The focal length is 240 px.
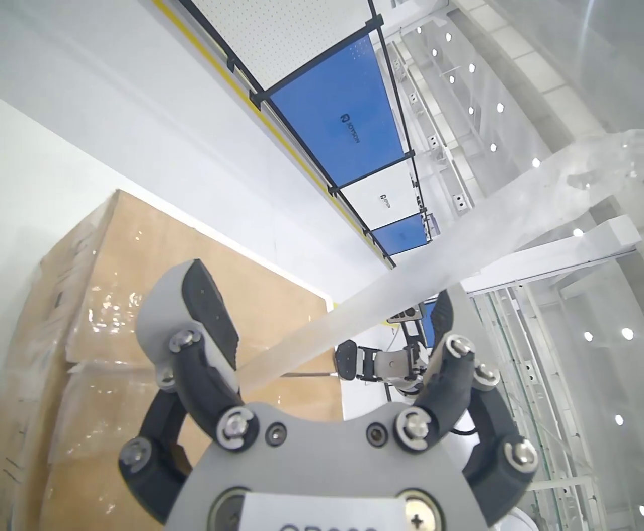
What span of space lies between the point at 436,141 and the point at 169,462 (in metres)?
6.576

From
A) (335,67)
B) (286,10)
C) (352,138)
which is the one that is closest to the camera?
(286,10)

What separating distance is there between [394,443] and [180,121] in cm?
154.6

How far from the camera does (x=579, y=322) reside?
14.965 ft

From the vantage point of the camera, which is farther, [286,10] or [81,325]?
[286,10]

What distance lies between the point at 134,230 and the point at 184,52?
5.871 feet

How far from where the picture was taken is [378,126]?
224.4 centimetres

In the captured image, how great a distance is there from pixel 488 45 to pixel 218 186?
20.285 ft

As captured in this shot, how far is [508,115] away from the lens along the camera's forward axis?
14.541ft

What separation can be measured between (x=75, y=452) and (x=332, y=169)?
9.100ft

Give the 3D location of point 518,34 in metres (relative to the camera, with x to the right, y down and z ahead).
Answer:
(3.504, -4.236, 3.856)

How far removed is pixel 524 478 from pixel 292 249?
5.955ft

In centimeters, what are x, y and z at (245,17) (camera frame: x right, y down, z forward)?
(-51.3, -156.6, 140.5)

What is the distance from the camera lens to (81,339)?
0.391 feet

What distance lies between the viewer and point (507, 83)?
4284 mm

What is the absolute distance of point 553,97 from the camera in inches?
142.20

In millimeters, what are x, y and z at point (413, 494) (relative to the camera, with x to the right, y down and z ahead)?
(19, 49, 49)

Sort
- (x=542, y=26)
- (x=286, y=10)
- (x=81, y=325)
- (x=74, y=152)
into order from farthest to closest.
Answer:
(x=542, y=26) > (x=286, y=10) > (x=74, y=152) > (x=81, y=325)

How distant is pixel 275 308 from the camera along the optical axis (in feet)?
0.901

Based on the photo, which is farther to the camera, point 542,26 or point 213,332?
point 542,26

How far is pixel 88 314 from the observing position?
125 millimetres

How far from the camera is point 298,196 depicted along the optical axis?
2.151 metres

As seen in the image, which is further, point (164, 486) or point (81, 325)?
point (81, 325)
